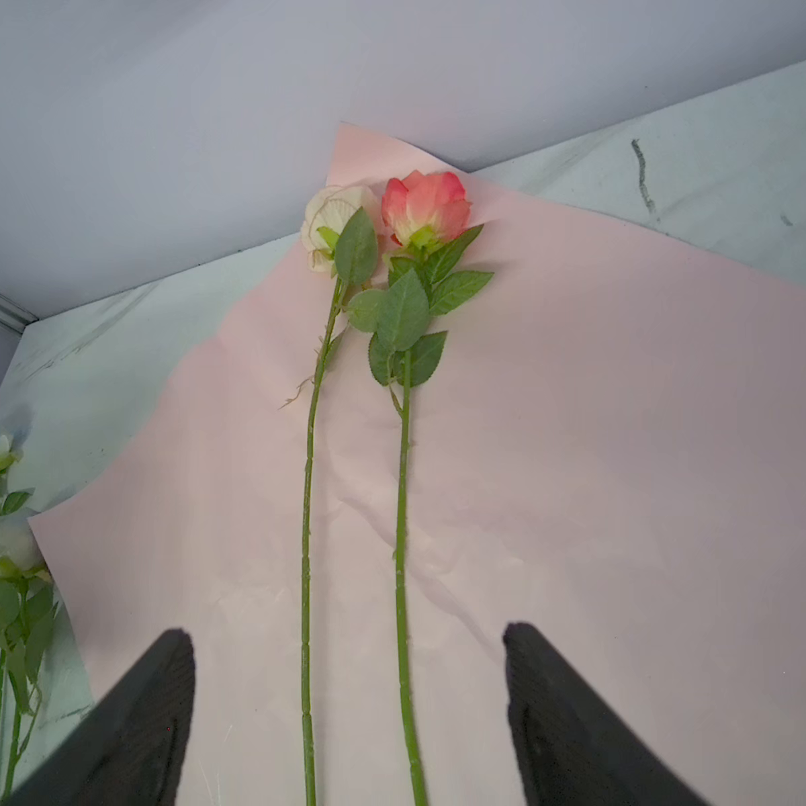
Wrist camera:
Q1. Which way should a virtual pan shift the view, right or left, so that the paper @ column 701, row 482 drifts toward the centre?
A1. right

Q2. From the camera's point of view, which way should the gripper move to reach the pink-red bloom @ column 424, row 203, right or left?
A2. right

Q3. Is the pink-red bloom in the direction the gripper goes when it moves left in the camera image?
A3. no

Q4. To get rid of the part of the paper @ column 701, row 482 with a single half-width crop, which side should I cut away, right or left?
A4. right

